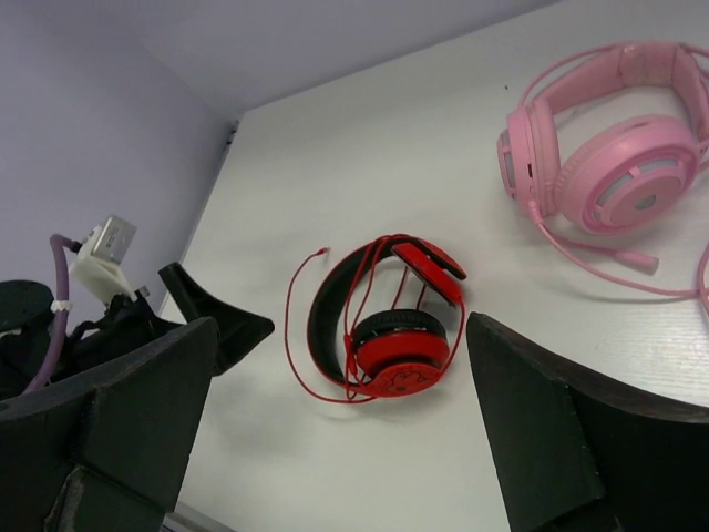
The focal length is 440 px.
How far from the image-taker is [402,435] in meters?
0.420

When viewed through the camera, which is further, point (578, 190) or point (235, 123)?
point (235, 123)

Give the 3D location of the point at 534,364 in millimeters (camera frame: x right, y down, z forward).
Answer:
(40, 21, 97)

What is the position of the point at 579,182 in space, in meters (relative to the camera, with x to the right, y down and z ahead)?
(0.174, -0.068, 0.339)

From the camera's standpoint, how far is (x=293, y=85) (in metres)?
0.820

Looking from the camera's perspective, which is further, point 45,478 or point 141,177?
point 141,177

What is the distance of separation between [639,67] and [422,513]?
46.4 cm

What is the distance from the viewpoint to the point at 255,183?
0.767 meters

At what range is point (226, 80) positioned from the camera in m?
0.846

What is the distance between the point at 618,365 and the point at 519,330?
0.277 feet

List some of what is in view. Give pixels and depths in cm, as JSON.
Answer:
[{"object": "headphones", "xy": [388, 321], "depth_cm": 38.9}]

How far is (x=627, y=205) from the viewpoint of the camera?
0.337 meters

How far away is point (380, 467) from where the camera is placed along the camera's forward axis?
1.372ft

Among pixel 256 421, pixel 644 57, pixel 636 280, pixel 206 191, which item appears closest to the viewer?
pixel 636 280

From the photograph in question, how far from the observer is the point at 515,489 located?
0.350 ft

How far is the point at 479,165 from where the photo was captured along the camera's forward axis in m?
0.511

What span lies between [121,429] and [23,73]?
809 millimetres

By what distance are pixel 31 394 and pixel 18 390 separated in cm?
25.4
